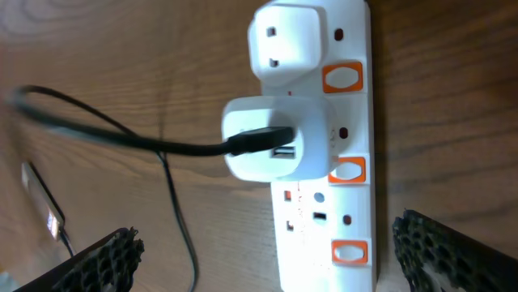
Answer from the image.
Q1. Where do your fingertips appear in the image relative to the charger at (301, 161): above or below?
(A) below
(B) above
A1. (A) below

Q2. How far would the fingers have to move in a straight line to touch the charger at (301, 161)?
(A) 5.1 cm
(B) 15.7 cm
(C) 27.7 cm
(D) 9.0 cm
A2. (A) 5.1 cm

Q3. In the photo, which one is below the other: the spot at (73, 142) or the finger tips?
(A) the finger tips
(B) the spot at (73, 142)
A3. (A) the finger tips

